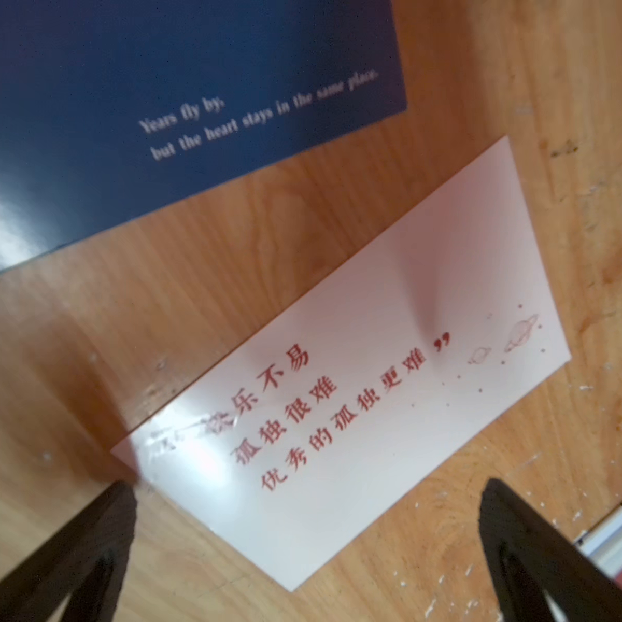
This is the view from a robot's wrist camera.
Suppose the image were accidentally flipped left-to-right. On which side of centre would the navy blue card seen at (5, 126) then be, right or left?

right

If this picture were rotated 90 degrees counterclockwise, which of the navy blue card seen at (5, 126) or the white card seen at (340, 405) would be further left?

the navy blue card

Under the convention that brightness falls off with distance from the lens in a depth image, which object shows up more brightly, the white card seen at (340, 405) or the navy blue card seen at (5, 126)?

the navy blue card

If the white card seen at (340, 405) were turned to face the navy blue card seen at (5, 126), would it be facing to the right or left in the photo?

left

